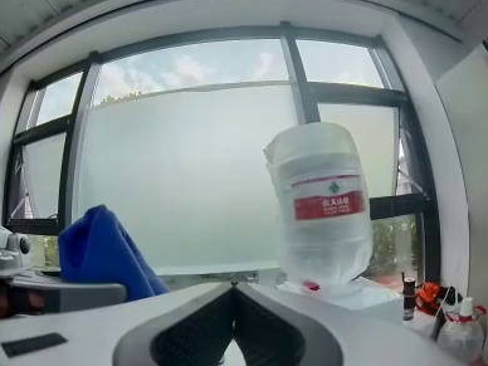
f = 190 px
- the bottle at 313,162 real width: 234 millimetres
- far object the bottle at 313,162 vs the blue cloth at 96,249: the bottle
